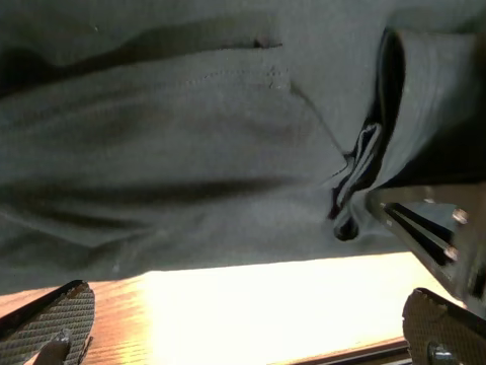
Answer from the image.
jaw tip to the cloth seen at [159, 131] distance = 0.102 meters.
